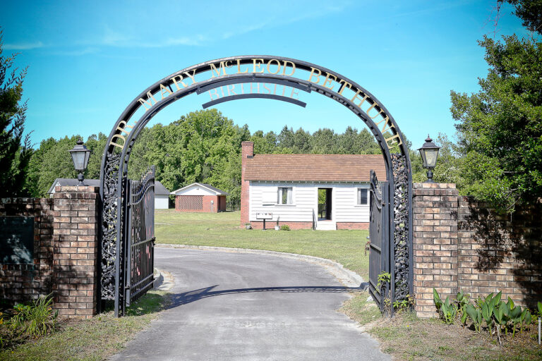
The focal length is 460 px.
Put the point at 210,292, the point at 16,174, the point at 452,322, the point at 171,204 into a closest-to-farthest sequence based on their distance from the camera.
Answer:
1. the point at 452,322
2. the point at 16,174
3. the point at 210,292
4. the point at 171,204

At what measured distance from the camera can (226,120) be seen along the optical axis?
73.2 m

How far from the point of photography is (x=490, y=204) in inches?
298

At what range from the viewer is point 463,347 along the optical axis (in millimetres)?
6199

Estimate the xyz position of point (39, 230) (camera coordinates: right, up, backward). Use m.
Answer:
(-4.06, -0.89, -8.10)

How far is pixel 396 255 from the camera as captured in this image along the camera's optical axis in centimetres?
809

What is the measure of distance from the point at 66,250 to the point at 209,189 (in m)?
49.3

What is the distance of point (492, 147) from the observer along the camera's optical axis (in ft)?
24.2

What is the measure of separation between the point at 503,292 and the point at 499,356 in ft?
8.06

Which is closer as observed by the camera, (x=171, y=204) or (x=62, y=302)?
(x=62, y=302)

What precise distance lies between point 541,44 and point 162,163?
7234 centimetres

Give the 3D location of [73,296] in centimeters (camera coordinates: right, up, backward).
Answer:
(-335, -197, -785)

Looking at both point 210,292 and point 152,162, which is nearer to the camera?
point 210,292

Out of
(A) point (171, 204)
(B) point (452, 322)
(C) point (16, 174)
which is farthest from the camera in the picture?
(A) point (171, 204)

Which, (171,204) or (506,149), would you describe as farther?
(171,204)

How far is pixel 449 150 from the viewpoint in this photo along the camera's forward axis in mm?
20953

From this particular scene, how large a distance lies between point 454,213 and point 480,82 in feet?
27.9

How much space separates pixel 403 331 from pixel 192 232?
22.0 metres

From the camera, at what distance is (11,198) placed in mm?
8086

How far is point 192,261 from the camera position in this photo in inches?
639

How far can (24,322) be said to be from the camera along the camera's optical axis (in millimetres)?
7012

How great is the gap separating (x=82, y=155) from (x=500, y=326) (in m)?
7.20

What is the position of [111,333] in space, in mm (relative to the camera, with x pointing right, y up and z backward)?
(-2462, -2353, -7109)
